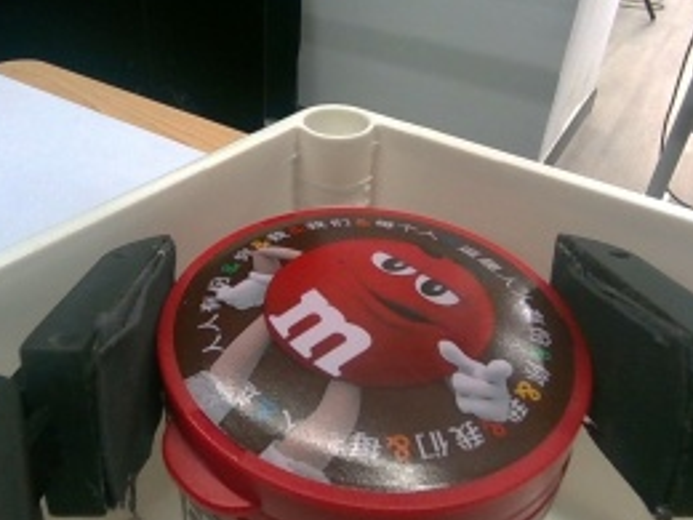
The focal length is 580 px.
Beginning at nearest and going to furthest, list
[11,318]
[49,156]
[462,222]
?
1. [11,318]
2. [462,222]
3. [49,156]

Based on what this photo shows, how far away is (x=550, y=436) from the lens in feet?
0.217

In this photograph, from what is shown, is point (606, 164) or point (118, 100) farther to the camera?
point (606, 164)

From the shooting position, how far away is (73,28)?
1.098 m

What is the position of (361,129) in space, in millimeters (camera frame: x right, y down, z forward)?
(3, -31, 137)

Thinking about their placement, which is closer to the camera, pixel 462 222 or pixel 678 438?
pixel 678 438

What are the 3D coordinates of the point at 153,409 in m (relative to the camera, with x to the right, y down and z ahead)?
(-0.027, 0.020, 0.078)

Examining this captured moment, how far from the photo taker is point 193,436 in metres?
0.064

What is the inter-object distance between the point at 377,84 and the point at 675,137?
2.513 ft

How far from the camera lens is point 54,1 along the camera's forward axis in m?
1.043

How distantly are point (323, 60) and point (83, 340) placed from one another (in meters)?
1.761

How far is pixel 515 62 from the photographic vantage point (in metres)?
1.445

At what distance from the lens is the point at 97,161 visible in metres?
0.280

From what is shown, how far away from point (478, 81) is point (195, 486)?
156.9 cm

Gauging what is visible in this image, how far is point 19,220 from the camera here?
236 mm

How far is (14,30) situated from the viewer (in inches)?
39.23
